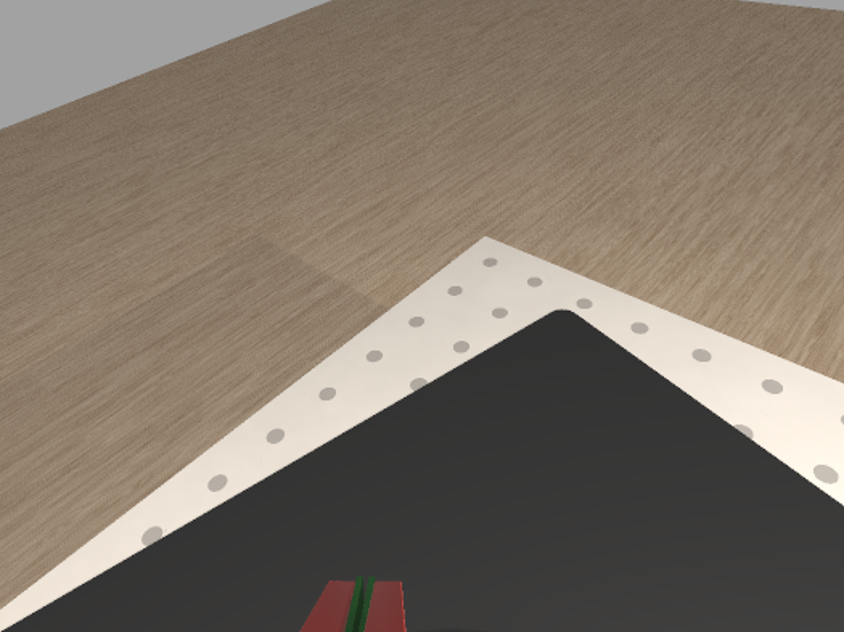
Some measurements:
To line up with the spot at pixel (x=534, y=600), the gripper must shift right.
Measured along the approach axis, the fingertips are short of the spot at pixel (x=700, y=375) by 36 cm.
Measured from the fingertips, the spot at pixel (x=254, y=467) is 38 cm away.
The forward distance from the fingertips along the gripper's axis to the spot at pixel (x=534, y=600) is 22 cm.
In the photo, the spot at pixel (x=700, y=375) is found to the right of the gripper.
